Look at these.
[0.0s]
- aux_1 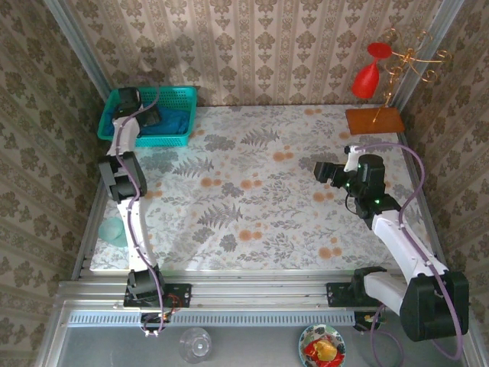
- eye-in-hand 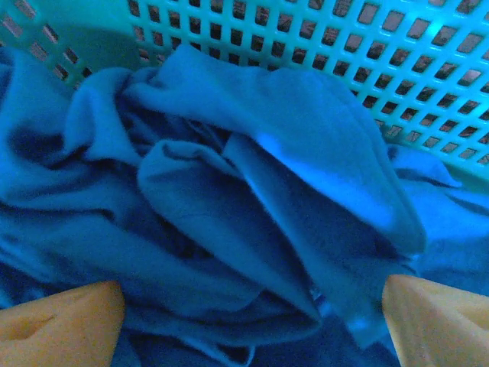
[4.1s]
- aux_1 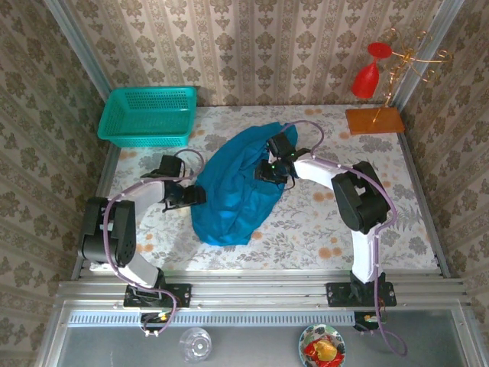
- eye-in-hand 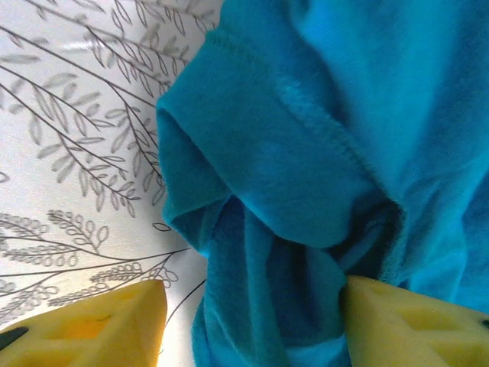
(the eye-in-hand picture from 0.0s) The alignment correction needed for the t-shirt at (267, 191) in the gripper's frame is zero centimetres to the right and three centimetres up.
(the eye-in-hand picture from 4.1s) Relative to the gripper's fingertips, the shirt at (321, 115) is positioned two centimetres to the right, five centimetres up and one centimetre forward.
